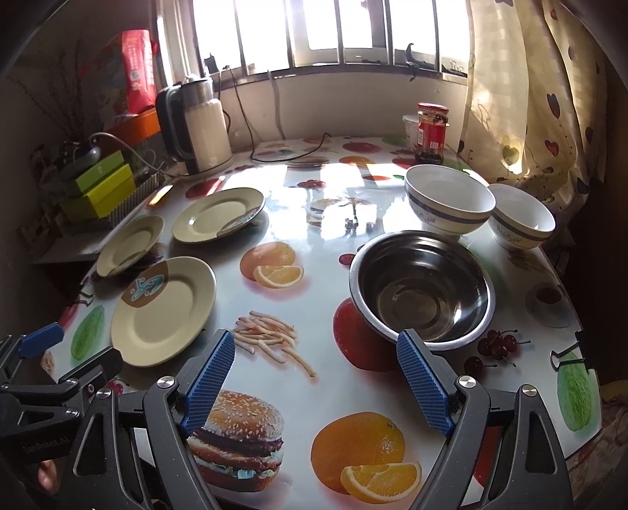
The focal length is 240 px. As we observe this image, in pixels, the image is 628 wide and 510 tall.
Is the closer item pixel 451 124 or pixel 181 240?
pixel 181 240

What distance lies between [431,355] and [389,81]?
0.69 metres

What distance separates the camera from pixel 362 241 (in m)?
0.28

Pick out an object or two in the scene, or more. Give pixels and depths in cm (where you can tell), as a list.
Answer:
- steel bowl [422, 290]: 21.2 cm
- larger white bowl [450, 202]
- smaller white bowl [522, 223]
- curtain [529, 98]
- red-lidded jar [431, 133]: 38.1 cm

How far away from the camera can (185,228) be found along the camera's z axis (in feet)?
1.04

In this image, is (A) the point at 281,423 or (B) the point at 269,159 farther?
(B) the point at 269,159

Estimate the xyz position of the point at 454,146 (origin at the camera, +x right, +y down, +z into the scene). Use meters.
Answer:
(0.427, -0.366, 0.575)

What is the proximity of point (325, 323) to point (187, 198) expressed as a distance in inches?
15.24

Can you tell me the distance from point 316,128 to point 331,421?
691mm

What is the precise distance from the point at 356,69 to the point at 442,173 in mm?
472

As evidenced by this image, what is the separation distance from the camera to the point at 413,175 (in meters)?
0.25

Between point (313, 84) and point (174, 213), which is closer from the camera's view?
point (174, 213)

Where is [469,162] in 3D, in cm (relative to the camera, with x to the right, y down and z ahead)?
(41.0, -27.5, 49.5)

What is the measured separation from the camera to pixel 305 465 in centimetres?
12.3

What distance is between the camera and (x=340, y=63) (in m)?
0.48

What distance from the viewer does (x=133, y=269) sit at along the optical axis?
286 mm

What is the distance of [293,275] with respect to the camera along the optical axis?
0.25 m

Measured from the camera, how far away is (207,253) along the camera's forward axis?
0.950ft
